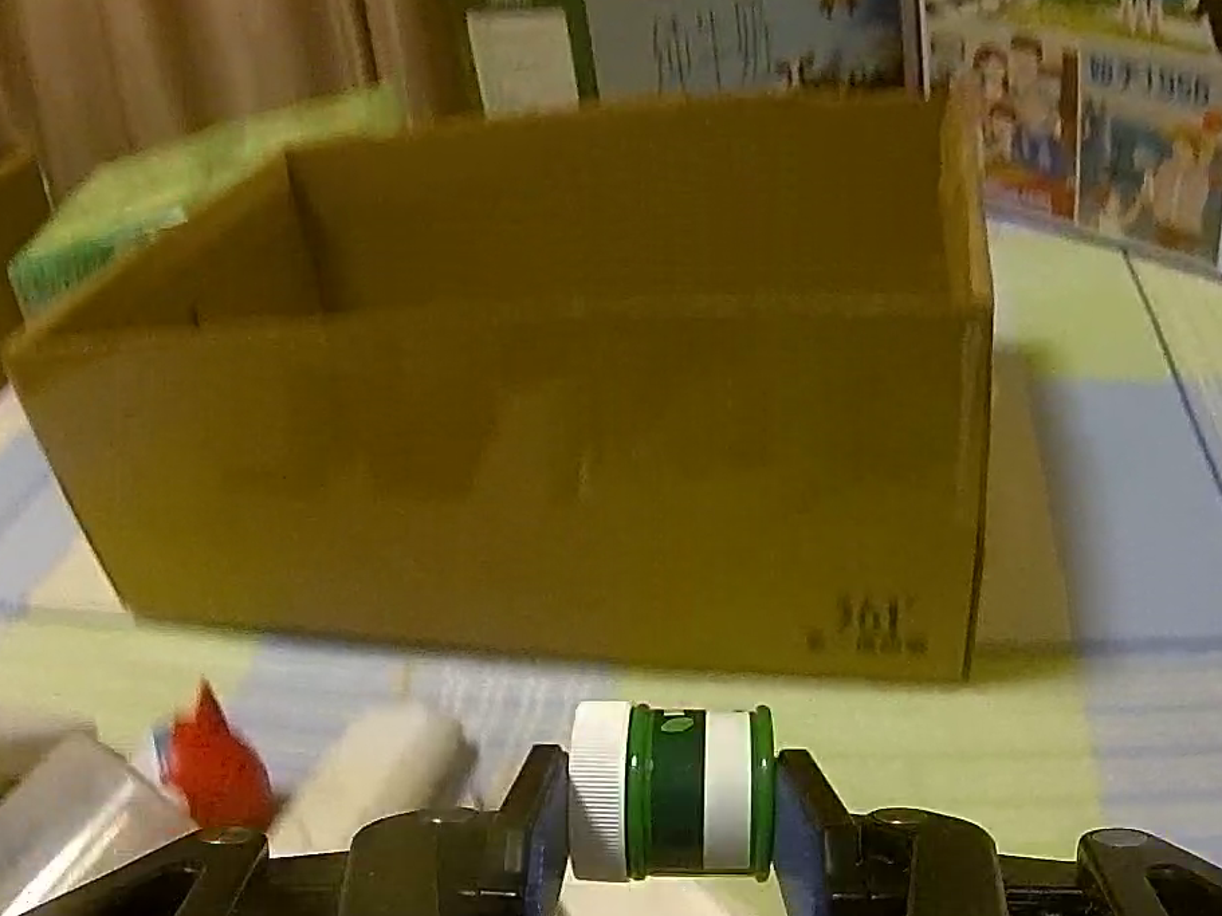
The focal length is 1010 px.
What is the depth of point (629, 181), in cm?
43.1
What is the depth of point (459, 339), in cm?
25.4
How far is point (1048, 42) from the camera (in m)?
0.501
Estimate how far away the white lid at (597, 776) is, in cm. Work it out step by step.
Actual size ≈ 2.5 cm
Edge pixels: (595, 880), (600, 700)
Size in pixels = √((600 - 595)² + (880 - 700)²) = 180 px
Distance = focal length × actual size / size in pixels = 1010 × 2.5 / 180 = 14.0 cm
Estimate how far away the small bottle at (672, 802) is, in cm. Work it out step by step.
Actual size ≈ 2.3 cm
Edge pixels: (672, 710), (672, 873)
Size in pixels = 873 - 710 = 163 px
Distance = focal length × actual size / size in pixels = 1010 × 2.3 / 163 = 14.3 cm
